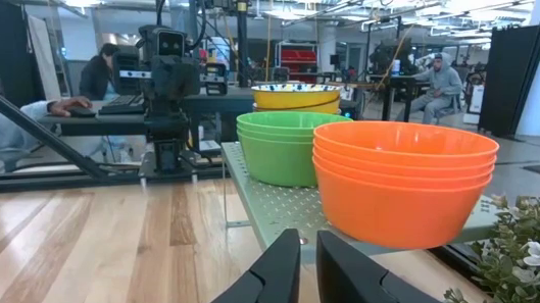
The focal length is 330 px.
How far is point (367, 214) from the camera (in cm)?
20.5
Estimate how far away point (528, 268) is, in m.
0.188
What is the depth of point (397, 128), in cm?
27.5
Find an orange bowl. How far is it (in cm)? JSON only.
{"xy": [393, 217], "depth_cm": 19.7}
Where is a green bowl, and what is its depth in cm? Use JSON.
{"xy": [278, 159], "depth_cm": 30.3}
